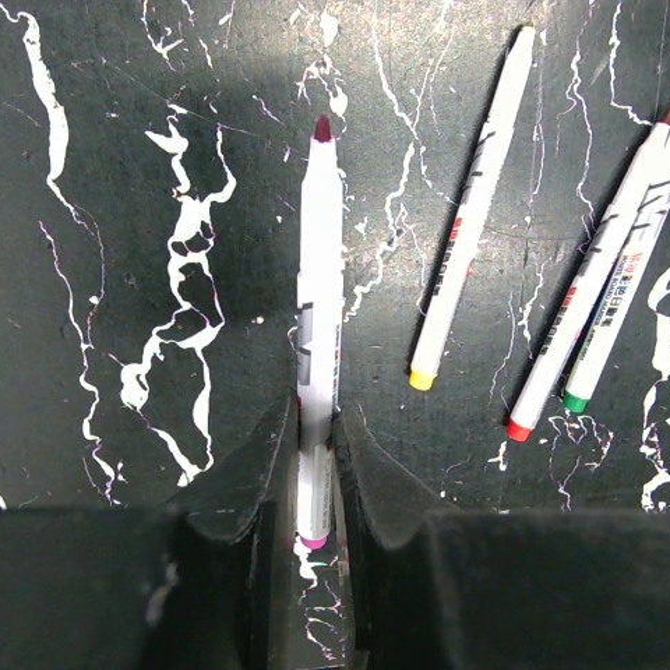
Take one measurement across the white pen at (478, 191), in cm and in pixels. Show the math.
True span: about 12.9 cm
Opposite edges: (418, 389), (529, 27)
Span in pixels = sqrt((529 - 418)^2 + (389 - 27)^2) = 379 px
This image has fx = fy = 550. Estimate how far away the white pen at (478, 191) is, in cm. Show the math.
Depth = focal length * true span / span in pixels = 550 * 12.9 / 379 = 18.7 cm
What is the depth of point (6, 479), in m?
0.232
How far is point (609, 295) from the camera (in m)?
0.207
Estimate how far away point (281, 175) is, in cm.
18.7
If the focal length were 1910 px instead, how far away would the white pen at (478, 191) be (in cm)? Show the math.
Depth = focal length * true span / span in pixels = 1910 * 12.9 / 379 = 65.0 cm
